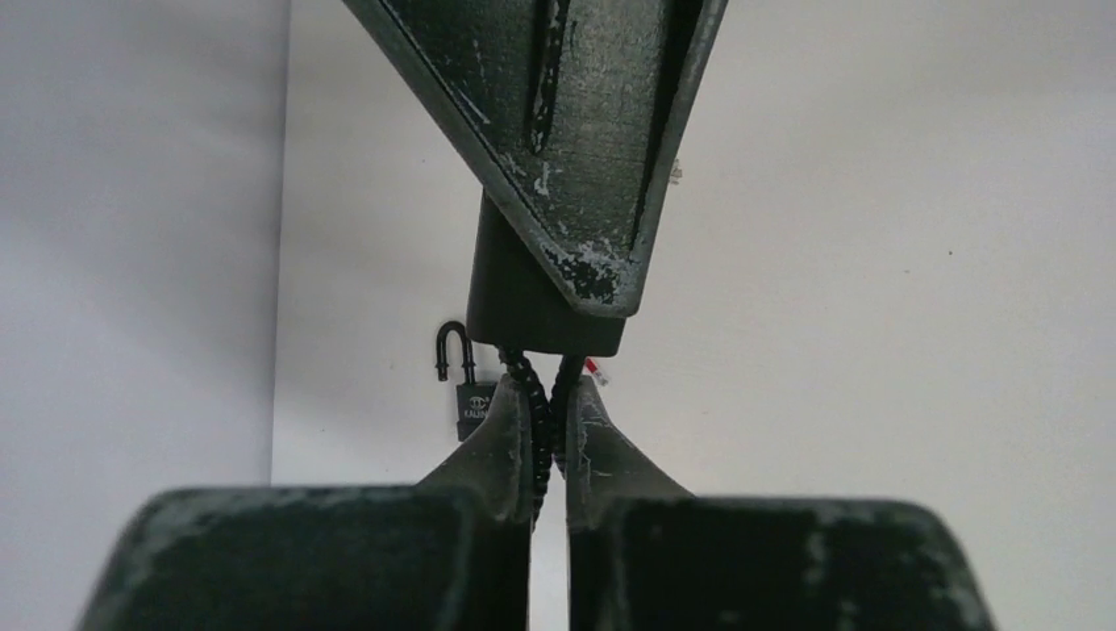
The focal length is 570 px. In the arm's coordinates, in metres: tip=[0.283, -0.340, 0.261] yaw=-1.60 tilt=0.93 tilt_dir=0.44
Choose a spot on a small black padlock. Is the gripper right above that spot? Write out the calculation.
Small black padlock: at (474, 393)
Where the gripper would land: (755, 315)
Gap right in the image ≈ -0.212 m
Gap up in the image ≈ -0.070 m
Image right, in the arm's axes = (cos(yaw), sin(yaw)) = (cos(-1.60), sin(-1.60)) = (-0.029, -1.000)
Image up, in the arm's axes = (-sin(yaw), cos(yaw)) = (1.000, -0.029)
Move = gap right × image right + gap up × image up = -0.212 × (-0.029, -1.000) + (-0.070) × (1.000, -0.029) = (-0.064, 0.214) m
Goal = tip + move = (0.283, -0.340) + (-0.064, 0.214) = (0.219, -0.126) m
Length of the move = √((-0.064)² + 0.214²) = 0.223 m
Lined up (within 0.02 m)? 0.223 ≥ 0.02, so no
